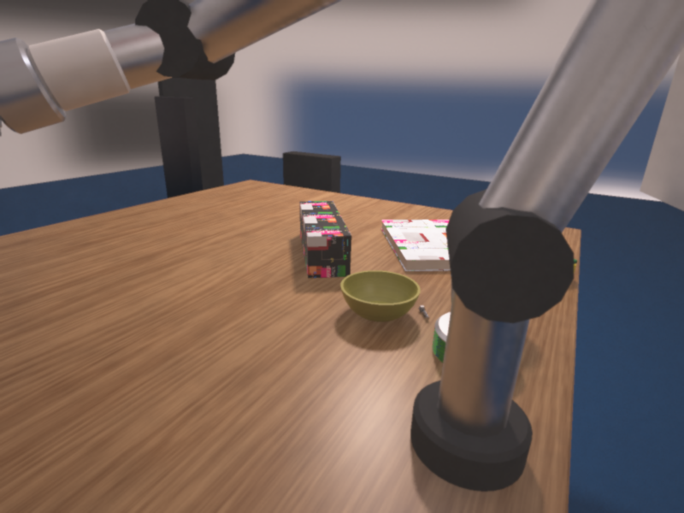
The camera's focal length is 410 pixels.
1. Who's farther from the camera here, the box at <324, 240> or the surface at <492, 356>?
The box at <324, 240>.
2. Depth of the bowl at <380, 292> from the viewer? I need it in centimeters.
Roughly 56.0 cm.
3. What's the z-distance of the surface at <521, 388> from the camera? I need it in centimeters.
Roughly 40.0 cm.
